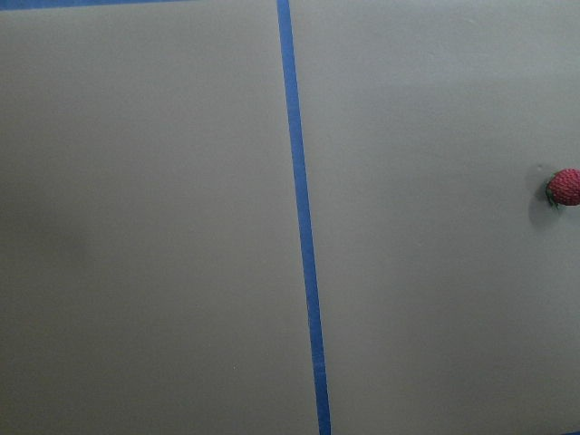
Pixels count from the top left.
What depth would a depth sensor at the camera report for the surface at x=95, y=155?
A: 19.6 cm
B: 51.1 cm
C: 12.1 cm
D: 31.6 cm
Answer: D
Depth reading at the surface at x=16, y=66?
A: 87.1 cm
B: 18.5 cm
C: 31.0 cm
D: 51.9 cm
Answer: C
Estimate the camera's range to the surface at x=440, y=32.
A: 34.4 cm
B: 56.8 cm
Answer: A
